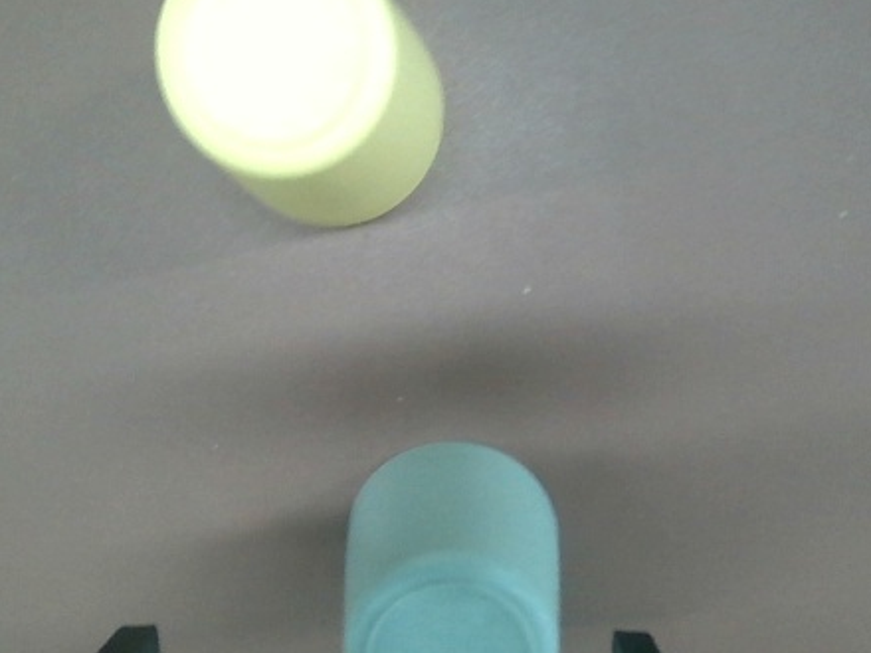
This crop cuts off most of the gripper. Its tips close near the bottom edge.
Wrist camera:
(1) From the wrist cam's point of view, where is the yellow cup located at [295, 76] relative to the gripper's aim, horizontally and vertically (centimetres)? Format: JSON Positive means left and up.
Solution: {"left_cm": 2.3, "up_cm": 12.5}
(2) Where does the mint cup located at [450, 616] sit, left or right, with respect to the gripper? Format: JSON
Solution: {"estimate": "right"}
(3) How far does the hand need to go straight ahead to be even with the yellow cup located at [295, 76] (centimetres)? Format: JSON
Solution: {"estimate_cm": 2.5}
